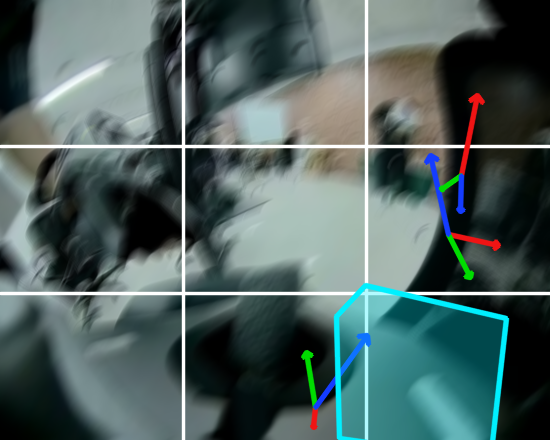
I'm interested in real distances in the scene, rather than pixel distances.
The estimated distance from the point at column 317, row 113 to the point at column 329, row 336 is 13.8 ft.
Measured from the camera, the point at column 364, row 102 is 7.1 ft away.
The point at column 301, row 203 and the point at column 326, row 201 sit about 1.2 ft from each other.
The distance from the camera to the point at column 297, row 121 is 12.4 ft.
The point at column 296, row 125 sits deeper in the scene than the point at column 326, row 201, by 5.7 ft.
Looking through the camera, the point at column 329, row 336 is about 0.2 ft away.
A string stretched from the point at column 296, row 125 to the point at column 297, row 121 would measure 0.4 ft.
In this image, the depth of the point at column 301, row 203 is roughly 7.1 ft.
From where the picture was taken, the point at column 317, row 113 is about 10.3 ft away.
